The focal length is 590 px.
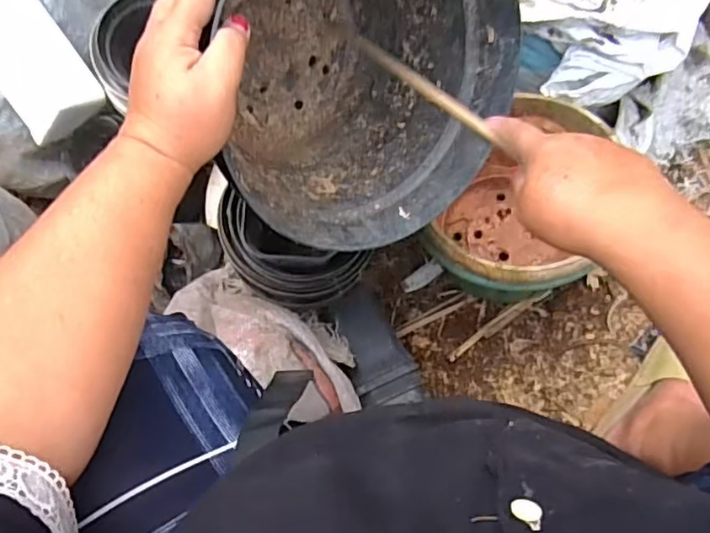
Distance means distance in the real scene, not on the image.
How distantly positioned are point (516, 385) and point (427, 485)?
1.647 ft

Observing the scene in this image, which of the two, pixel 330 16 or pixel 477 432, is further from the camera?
pixel 330 16

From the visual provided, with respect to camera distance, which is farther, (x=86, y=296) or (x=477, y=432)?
(x=477, y=432)

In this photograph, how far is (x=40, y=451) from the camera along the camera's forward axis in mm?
284

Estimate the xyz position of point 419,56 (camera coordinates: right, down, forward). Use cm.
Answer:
(6.1, -20.2, 57.1)

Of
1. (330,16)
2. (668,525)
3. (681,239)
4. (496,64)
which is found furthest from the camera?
(330,16)

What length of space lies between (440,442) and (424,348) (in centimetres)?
46.2

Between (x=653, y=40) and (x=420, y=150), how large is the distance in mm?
285

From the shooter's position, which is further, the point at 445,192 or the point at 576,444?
the point at 445,192

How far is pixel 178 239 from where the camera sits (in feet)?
2.559

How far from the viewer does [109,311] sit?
31.5cm

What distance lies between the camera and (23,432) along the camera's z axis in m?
0.276

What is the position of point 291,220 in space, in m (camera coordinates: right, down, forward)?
(-0.054, -0.039, 0.492)

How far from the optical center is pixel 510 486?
0.936ft

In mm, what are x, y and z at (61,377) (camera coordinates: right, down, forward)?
(-147, 55, 288)

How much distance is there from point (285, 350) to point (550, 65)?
44.4 cm

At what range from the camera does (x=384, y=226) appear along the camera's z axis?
1.744 feet

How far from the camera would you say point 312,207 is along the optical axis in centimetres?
52.6

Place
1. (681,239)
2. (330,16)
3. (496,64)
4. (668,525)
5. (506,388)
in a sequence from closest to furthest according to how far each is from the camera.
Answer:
(668,525) → (681,239) → (496,64) → (330,16) → (506,388)

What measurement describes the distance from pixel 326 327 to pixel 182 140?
1.264 feet

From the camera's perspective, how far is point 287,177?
1.819 ft

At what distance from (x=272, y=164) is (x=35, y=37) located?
392 millimetres

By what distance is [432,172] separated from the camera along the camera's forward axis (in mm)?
557
